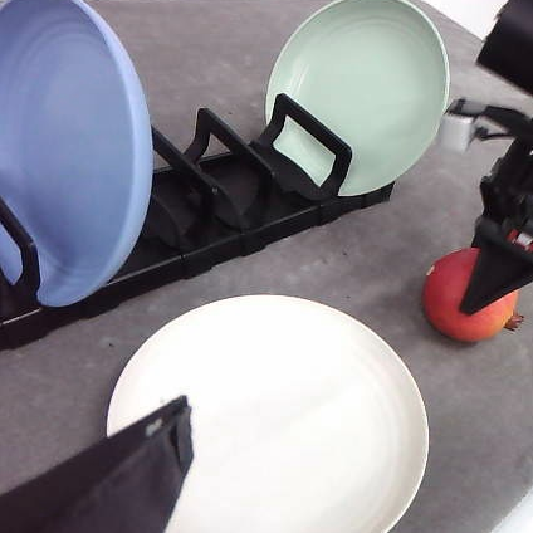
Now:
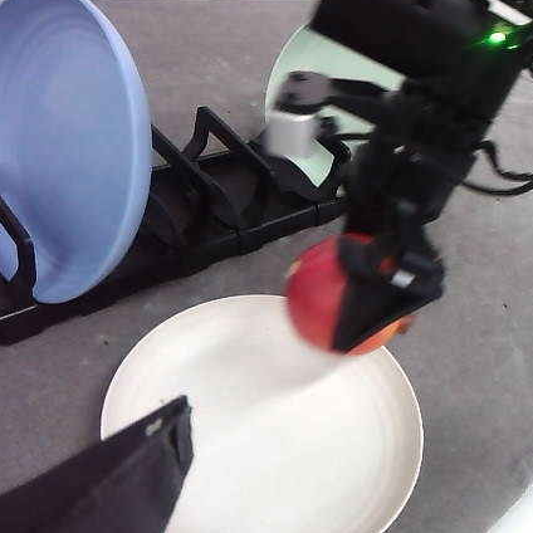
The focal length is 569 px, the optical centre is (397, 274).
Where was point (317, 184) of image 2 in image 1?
[319, 183]
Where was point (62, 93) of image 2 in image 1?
[62, 97]
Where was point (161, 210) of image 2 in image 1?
[163, 212]
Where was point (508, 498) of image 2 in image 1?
[514, 495]
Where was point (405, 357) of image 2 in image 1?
[409, 356]
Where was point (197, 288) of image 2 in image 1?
[201, 289]
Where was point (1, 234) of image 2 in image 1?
[5, 238]
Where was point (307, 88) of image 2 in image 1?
moved
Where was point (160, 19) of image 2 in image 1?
[160, 21]
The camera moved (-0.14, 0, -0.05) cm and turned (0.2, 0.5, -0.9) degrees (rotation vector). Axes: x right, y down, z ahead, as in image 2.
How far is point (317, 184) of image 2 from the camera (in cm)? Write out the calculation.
In image 1: (319, 183)
Lens distortion: small
Corrected for the turn = (319, 183) rotated by (-0.2, -0.5, 0.9) degrees = (315, 184)
Shift in x = 315 - 317 = -2 px, too small to triangulate
Estimated depth ≈ 56.7 cm
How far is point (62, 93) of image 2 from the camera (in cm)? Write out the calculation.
In image 1: (62, 97)
Lens distortion: small
Corrected for the turn = (62, 97) rotated by (-0.2, -0.5, 0.9) degrees = (58, 93)
Shift in x = 58 - 62 = -4 px, too small to triangulate
Estimated depth ≈ 39.2 cm
